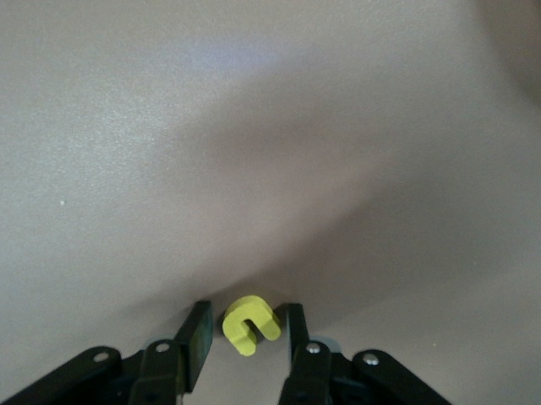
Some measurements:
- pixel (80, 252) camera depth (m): 0.146
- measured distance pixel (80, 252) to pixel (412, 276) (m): 0.156
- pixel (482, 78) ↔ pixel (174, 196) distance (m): 0.143
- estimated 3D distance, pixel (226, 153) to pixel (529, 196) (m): 0.143
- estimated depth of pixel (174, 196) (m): 0.144
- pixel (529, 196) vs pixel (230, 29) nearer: pixel (230, 29)
